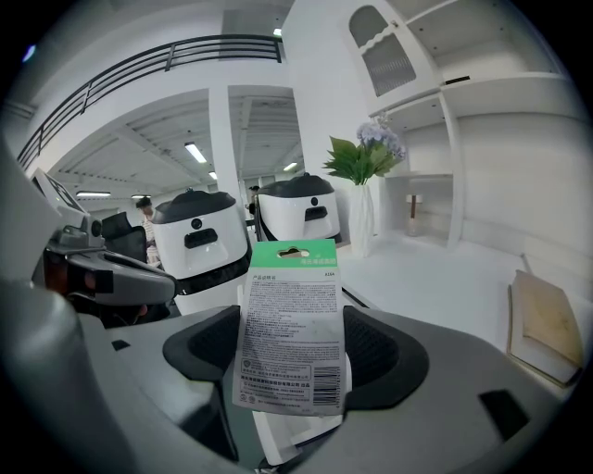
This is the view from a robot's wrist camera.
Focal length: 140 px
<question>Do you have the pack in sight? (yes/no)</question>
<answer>Yes</answer>
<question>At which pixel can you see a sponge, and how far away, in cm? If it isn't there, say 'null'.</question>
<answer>null</answer>
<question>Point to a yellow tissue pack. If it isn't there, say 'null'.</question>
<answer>null</answer>
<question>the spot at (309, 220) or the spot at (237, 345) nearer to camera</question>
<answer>The spot at (237, 345)</answer>
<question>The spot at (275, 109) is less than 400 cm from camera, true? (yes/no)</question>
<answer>Yes</answer>
